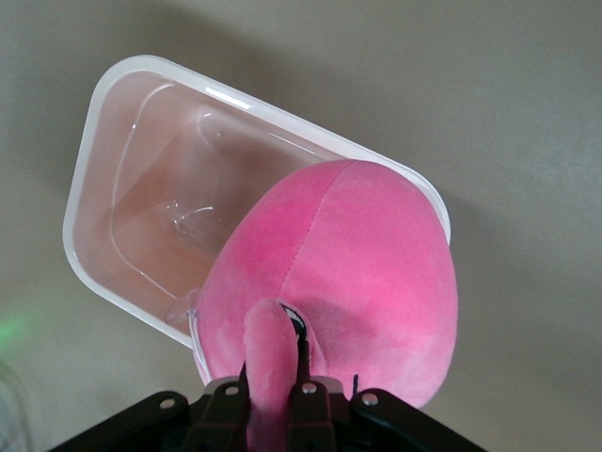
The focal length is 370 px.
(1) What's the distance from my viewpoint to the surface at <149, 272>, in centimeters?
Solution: 41.2
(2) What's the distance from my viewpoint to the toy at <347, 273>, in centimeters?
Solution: 17.5
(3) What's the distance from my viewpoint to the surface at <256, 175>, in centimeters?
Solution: 44.6
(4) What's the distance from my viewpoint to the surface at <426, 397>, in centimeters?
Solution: 18.2
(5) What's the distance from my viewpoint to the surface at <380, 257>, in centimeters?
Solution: 18.1
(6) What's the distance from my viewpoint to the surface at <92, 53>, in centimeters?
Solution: 46.0
